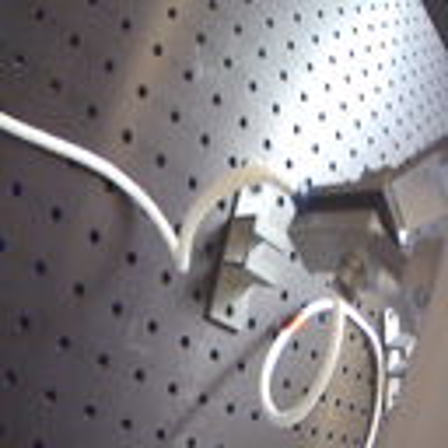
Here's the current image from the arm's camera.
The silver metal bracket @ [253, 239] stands 29mm high.
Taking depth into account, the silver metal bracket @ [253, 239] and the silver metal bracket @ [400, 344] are 221mm apart.
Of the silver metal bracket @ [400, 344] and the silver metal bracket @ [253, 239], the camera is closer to the silver metal bracket @ [253, 239].
